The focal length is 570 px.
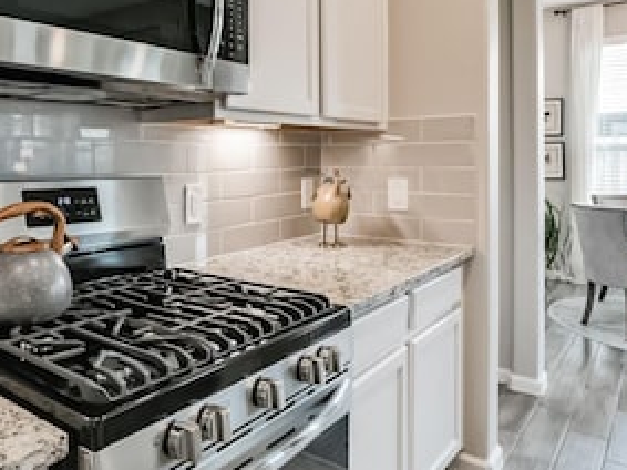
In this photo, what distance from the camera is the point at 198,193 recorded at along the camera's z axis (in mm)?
1860

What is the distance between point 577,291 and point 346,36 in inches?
182

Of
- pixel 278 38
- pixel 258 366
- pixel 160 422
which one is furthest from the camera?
pixel 278 38

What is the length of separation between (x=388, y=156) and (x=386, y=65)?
0.38m

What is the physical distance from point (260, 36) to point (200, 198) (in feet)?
1.85

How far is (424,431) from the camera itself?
209cm

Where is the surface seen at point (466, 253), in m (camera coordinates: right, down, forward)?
(0.51, 0.05, 2.34)

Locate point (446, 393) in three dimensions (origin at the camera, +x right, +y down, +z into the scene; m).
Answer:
(0.41, 0.52, 2.29)

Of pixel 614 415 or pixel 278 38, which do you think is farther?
pixel 614 415

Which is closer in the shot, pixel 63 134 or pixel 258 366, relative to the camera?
pixel 258 366

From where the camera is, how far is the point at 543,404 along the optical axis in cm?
338

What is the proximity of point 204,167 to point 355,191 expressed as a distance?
868 millimetres

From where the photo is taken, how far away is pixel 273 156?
2313 mm

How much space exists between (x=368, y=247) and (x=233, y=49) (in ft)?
3.84

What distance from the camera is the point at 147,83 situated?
118cm

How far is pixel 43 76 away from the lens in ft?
3.30

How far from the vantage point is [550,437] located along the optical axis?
9.92 ft

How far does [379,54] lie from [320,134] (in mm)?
437

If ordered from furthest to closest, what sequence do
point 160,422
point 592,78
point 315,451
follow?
1. point 592,78
2. point 315,451
3. point 160,422

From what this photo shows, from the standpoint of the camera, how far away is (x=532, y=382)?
347 cm

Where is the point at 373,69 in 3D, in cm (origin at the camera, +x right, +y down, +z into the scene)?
(22, -66, 232)

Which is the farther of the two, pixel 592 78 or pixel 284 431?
pixel 592 78

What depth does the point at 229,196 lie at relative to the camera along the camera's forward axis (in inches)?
80.8
